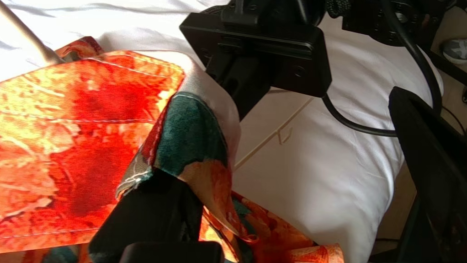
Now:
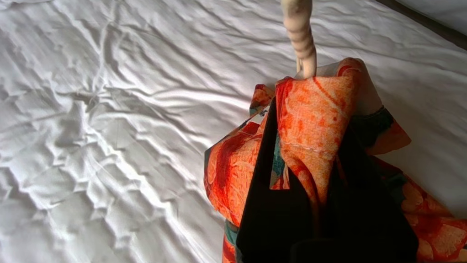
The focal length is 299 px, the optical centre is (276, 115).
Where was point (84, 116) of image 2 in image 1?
out of view
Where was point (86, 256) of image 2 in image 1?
out of view
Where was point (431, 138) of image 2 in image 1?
[289, 134]
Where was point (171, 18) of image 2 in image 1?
out of view
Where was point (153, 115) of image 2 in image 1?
out of view
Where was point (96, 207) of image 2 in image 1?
out of view
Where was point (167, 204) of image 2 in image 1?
out of view
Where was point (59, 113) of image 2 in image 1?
out of view
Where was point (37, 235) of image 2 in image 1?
out of view
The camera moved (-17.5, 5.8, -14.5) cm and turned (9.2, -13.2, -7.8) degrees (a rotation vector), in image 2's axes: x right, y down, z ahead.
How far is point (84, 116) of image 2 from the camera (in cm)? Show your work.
Same point in image 1: out of view, so can't triangulate
Depth ≈ 56.0 cm
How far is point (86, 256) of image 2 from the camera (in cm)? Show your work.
Same point in image 1: out of view, so can't triangulate
Depth ≈ 42.7 cm
